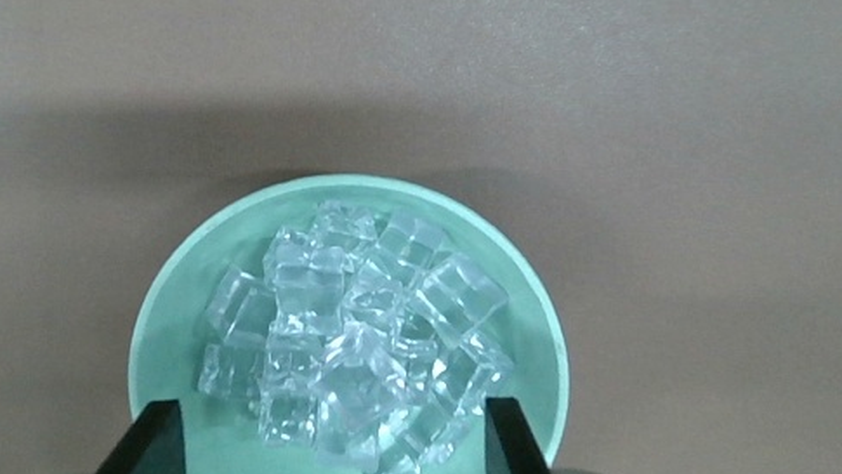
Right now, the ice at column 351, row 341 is 0.076 metres from the gripper tips.
